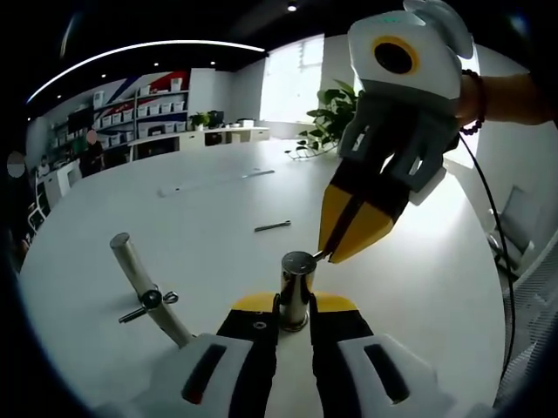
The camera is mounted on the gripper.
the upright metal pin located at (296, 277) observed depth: 9.7 cm.
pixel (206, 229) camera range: 23.1 cm.
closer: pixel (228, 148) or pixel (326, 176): Pixel (326, 176).
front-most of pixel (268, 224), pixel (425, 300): Pixel (425, 300).
